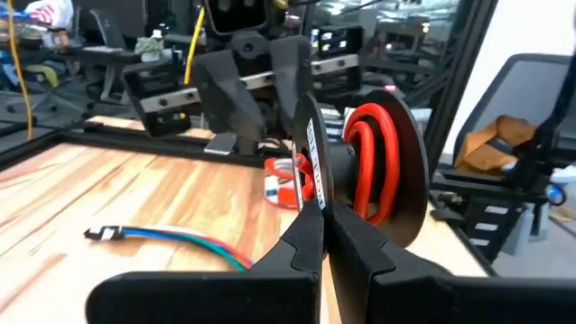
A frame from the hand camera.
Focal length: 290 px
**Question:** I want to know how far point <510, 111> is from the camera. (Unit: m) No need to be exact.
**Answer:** About 1.26 m.

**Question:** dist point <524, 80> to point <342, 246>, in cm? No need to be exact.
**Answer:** That's roughly 157 cm.

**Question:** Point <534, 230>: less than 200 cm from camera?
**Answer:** Yes

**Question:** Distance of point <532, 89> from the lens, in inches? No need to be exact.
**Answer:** 47 in.

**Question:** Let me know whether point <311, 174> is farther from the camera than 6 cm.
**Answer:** Yes

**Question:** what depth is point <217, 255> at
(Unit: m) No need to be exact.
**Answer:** It's roughly 0.35 m from the lens.

